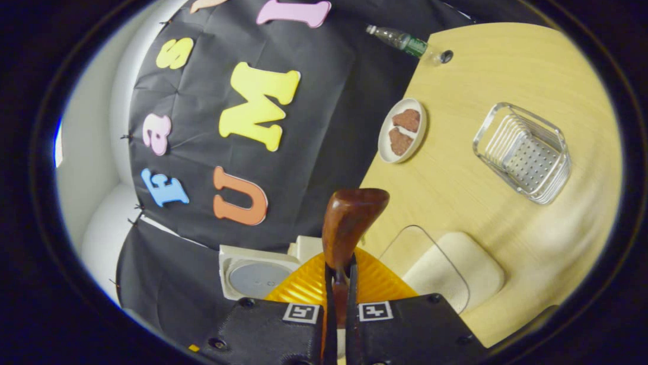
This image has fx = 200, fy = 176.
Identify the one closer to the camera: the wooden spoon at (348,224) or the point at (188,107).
wooden spoon at (348,224)

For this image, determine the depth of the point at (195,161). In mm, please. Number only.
791

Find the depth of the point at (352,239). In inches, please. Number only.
4.0

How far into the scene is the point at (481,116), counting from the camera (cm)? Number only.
25.2

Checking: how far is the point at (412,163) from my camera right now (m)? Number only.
0.466

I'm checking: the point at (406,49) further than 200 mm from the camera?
yes

